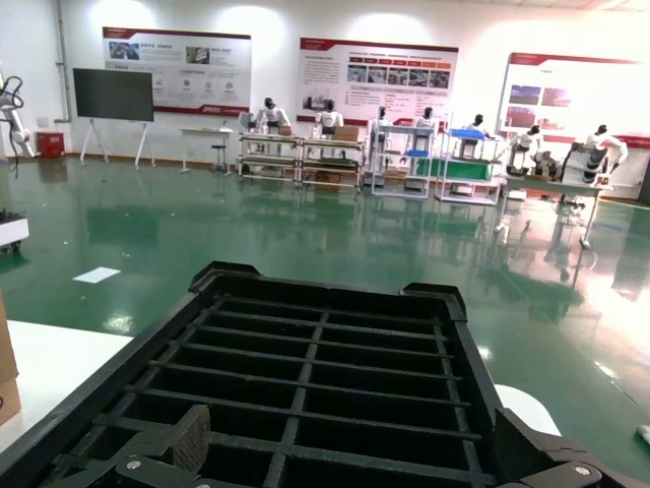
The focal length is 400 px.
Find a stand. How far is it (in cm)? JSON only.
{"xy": [111, 96], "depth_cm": 633.9}
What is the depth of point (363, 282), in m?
2.87
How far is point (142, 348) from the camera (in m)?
0.37
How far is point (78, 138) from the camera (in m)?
6.72
